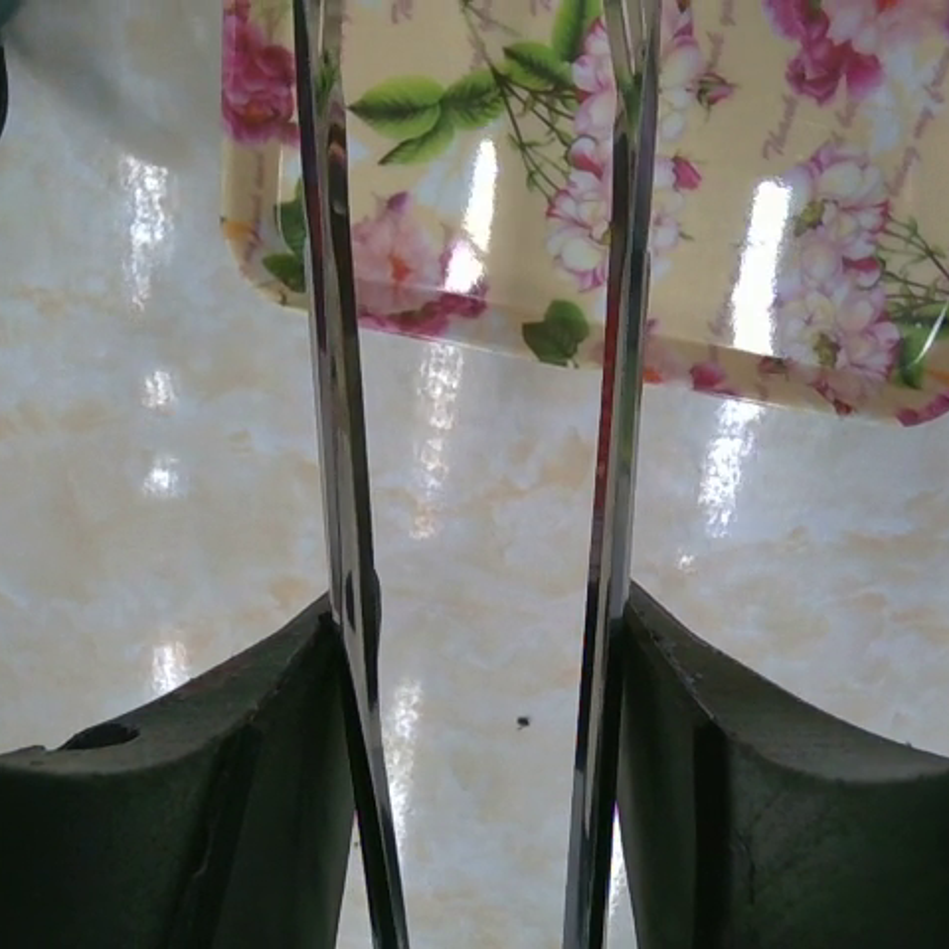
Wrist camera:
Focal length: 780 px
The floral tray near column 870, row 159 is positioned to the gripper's right.
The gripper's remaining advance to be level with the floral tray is 11.4 cm.
